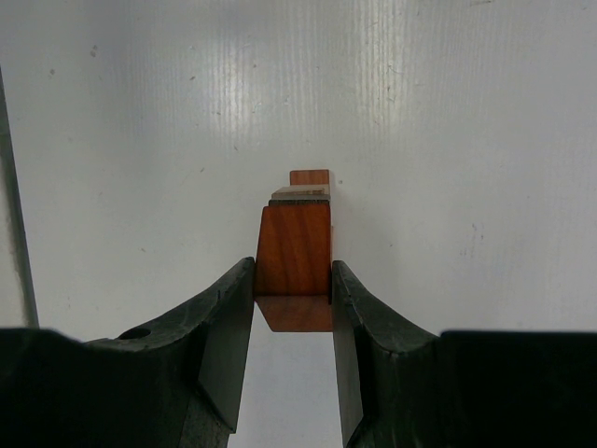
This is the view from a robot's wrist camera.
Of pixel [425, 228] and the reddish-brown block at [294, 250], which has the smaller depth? reddish-brown block at [294, 250]
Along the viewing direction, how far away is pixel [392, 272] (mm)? 299
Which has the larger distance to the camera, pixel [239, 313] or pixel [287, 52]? pixel [287, 52]
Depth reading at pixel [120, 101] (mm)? 295
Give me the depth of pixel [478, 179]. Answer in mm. 280
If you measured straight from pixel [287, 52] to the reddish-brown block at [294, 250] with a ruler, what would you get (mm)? 188
